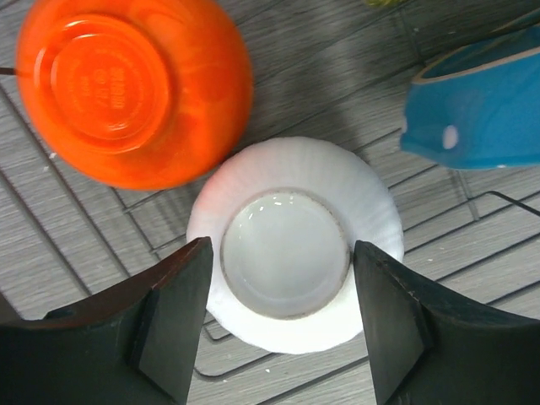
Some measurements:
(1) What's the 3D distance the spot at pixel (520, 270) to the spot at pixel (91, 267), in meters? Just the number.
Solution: 0.305
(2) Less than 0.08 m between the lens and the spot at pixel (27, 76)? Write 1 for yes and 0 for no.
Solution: 0
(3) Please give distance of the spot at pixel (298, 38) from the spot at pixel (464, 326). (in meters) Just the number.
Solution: 0.194
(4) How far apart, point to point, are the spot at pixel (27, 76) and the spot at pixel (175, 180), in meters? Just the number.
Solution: 0.071
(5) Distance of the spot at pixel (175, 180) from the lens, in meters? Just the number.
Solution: 0.179
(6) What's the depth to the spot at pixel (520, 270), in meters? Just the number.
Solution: 0.255
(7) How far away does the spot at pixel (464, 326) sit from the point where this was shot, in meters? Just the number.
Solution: 0.059
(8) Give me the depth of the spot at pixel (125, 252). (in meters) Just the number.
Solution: 0.252
